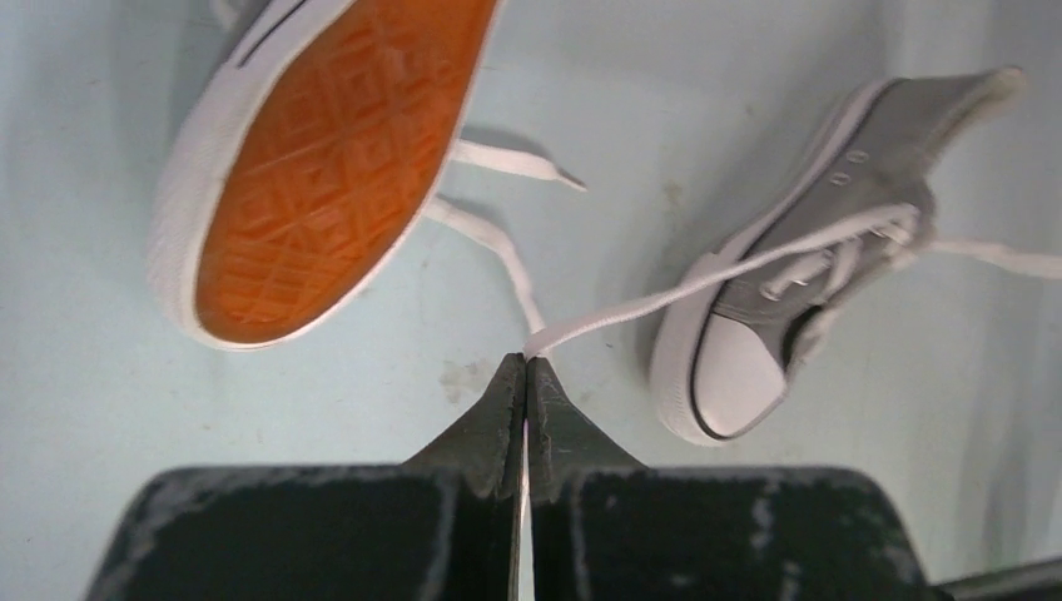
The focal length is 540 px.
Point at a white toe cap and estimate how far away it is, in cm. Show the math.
Pixel: (739, 378)
Opposite edges: (695, 402), (762, 343)
Apparent size = sqrt((762 - 695)**2 + (402 - 343)**2) = 89 px
Actual size ~ 4.4 cm
Distance from the camera = focal length * actual size / apparent size = 540 * 4.4 / 89 = 26.7 cm
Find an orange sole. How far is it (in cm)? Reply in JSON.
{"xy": [337, 165], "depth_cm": 17.9}
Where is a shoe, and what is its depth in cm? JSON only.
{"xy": [758, 306], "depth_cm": 26.3}
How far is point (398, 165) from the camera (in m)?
0.20
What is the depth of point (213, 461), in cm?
22.0
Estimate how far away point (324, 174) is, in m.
0.18
